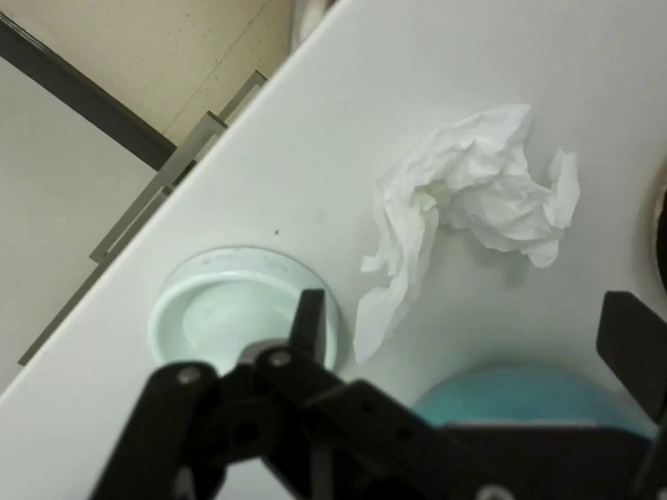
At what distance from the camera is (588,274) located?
265mm

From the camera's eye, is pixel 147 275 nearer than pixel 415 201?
No

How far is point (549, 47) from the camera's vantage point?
0.21 m

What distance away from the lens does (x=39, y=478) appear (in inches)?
14.46

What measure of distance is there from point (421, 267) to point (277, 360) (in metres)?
0.12

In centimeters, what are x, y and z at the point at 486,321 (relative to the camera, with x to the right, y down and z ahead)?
(8.7, 4.1, 28.3)

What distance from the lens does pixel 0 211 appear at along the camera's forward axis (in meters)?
0.73

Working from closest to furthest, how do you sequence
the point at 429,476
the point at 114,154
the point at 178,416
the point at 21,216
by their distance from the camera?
1. the point at 429,476
2. the point at 178,416
3. the point at 21,216
4. the point at 114,154

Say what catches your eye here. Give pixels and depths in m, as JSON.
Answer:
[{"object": "table", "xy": [306, 174], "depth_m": 0.239}, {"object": "crumpled white tissue", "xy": [472, 183], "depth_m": 0.207}, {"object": "teal bowl", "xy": [528, 396], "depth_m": 0.243}, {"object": "pale green dish", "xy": [226, 306], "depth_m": 0.267}]

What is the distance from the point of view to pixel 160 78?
41.59 inches

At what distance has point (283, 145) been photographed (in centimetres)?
23.2

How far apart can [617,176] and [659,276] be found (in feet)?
0.23

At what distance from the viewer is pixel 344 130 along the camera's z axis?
22.8 cm

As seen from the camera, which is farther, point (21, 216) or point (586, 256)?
point (21, 216)

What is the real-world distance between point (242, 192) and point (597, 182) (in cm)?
17.0

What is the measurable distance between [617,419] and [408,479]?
0.652 ft

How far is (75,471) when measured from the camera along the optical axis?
36.3cm

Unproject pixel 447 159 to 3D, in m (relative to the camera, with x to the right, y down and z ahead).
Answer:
(0.046, -0.036, 0.202)
